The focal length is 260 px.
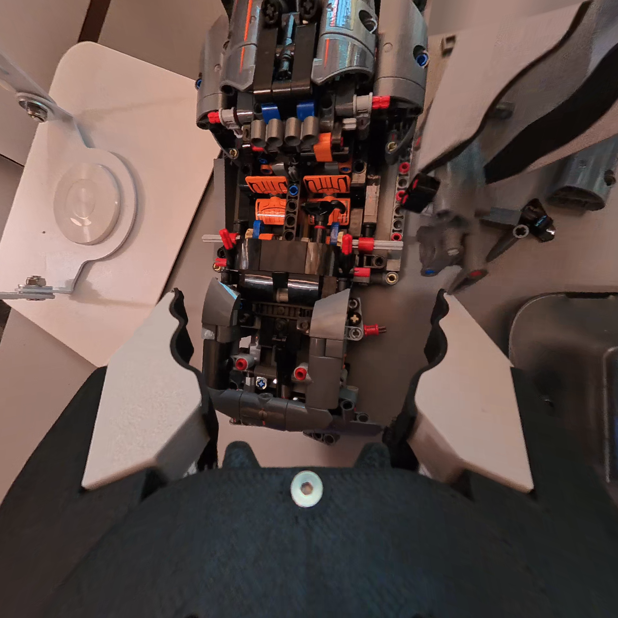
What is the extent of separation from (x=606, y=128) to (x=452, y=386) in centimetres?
8.7

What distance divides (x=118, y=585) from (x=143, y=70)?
28.3cm

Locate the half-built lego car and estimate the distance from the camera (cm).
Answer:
[301,234], 14.2 cm

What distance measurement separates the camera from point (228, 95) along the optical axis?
12.6 cm

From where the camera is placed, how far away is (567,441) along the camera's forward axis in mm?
61

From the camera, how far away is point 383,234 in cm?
15.2

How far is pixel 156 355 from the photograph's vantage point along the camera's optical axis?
8.4 centimetres

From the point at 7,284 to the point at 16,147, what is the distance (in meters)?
0.121

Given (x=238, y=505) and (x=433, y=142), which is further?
(x=433, y=142)

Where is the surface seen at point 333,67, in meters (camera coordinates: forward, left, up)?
(0.102, -0.010, 0.095)

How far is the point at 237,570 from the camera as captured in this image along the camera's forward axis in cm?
4.0

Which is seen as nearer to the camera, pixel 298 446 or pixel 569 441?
pixel 569 441

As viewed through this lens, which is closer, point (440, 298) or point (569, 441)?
point (569, 441)

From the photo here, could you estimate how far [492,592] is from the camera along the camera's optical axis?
0.125 feet

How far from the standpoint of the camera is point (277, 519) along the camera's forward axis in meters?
0.045

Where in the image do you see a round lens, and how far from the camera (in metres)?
[90, 207], 0.196 metres

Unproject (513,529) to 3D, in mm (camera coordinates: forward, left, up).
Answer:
(47, -37, -40)

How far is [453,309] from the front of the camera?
0.349 ft

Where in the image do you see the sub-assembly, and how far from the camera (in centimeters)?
(441, 234), 10.3 centimeters

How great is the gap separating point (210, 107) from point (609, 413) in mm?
244
